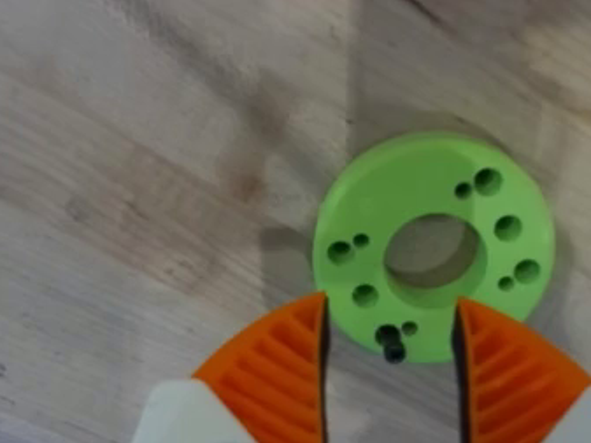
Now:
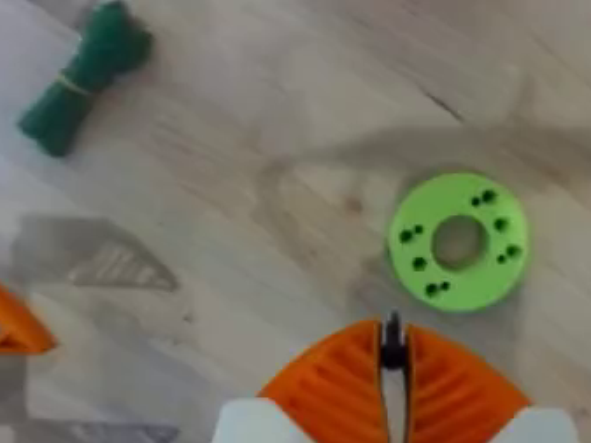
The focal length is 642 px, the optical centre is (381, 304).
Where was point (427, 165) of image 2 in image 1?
[376, 110]
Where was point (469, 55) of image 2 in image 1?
out of view
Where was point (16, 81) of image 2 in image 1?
out of view
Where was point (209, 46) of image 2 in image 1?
out of view
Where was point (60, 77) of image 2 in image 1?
out of view
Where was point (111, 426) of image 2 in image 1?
out of view
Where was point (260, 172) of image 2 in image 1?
[70, 133]
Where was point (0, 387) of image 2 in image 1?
out of view
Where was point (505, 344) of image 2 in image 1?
hidden
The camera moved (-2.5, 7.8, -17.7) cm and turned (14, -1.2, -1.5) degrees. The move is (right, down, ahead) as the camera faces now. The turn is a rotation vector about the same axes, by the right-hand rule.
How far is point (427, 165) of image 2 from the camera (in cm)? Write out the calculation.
In image 1: (376, 110)
Lens distortion: small
With the camera's turn undone = (376, 110) rotated by (-14, 1.2, 1.5) degrees = (392, 273)
Shift in y = 273 − 165 = 108 px
Pixels from centre = 273 − 304 = -31 px
Depth = (focal length × move down − pixels from centre × move ahead) / shift = (642 × 7.8 − (-31) × (-17.7)) / 108 = (5007.6 − 548.7) / 108 = 4458.9 / 108 = 41.3 cm
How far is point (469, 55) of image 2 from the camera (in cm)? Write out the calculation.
In image 1: out of view, so can't triangulate
Depth by eye ≈ 39.8 cm
